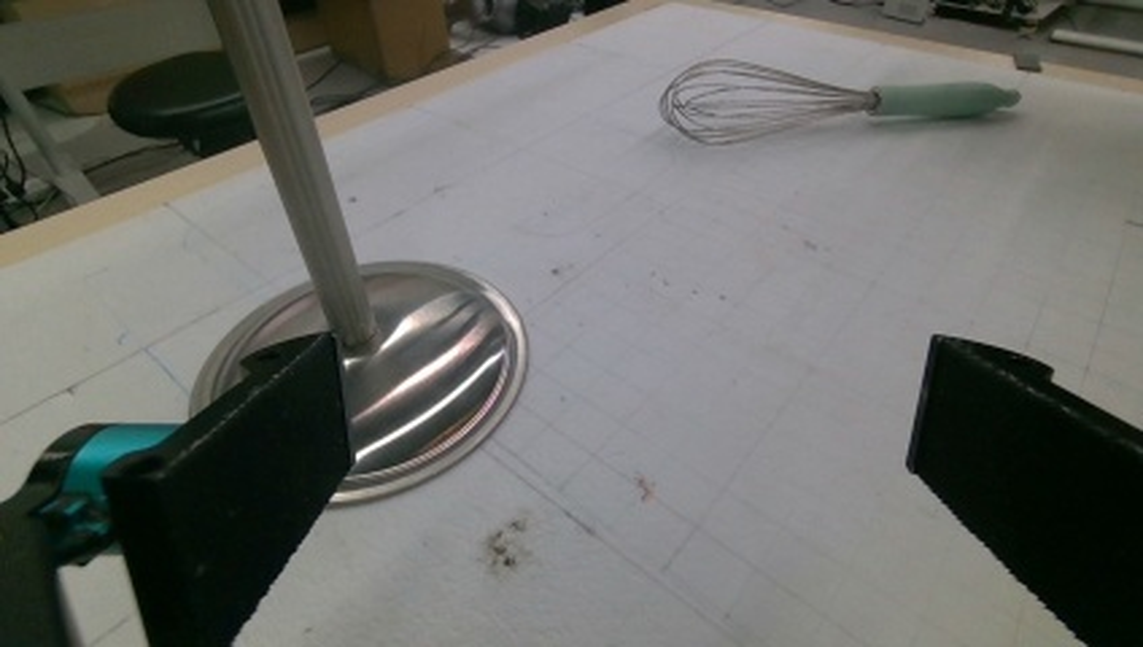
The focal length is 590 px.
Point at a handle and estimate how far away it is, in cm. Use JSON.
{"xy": [947, 101], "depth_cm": 44.0}
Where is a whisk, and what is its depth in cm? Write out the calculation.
Pixel: (731, 101)
Edge pixels: (661, 102), (1014, 102)
Apparent size = 1014 - 661 = 353 px
True size ≈ 27.2 cm
Distance = focal length × true size / apparent size = 590 × 27.2 / 353 = 45.5 cm
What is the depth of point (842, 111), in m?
0.457
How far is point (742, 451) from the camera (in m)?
0.232
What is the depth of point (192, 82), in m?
1.054
